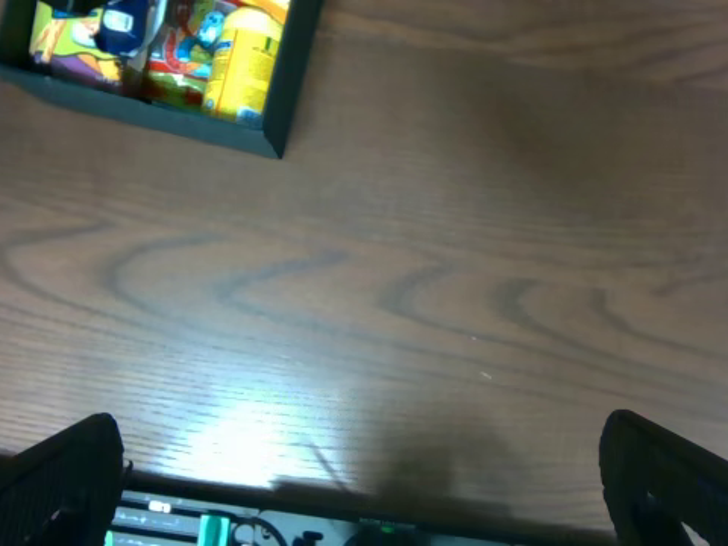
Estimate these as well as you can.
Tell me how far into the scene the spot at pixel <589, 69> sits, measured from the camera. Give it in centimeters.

41.7 centimeters

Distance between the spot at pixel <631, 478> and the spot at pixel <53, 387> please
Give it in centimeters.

44.2 centimeters

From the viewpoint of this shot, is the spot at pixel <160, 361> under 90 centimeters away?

yes

